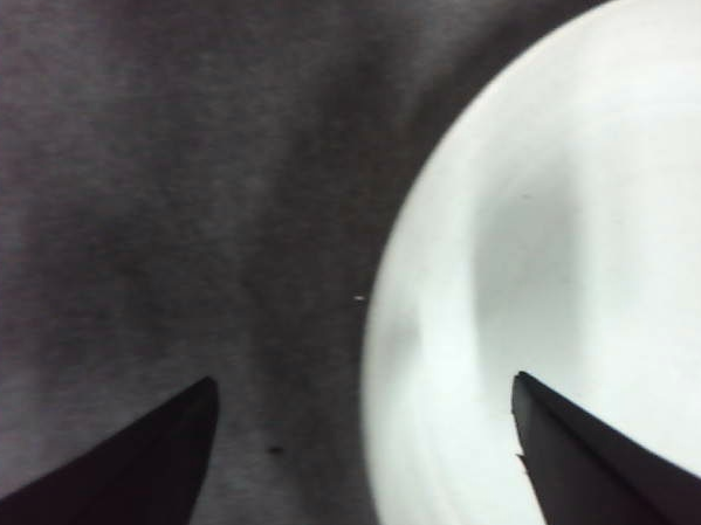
The spot at x=511, y=67 vs the spot at x=445, y=81, which is nearer the lens? Use a full sentence.
The nearer to the camera, of the spot at x=511, y=67 and the spot at x=445, y=81, is the spot at x=511, y=67.
What's the depth to the spot at x=409, y=492 (metres)? Use a full sentence.
The range from the camera to the spot at x=409, y=492 is 0.137 m.
what is distance of the spot at x=228, y=49 to the camera
In metres, please. Use a full sentence.
From where the picture was taken, the spot at x=228, y=49 is about 0.144 m away.
depth of the spot at x=60, y=379
In metres, please. Use a full sentence.
In this image, the depth of the spot at x=60, y=379 is roughly 0.143 m.
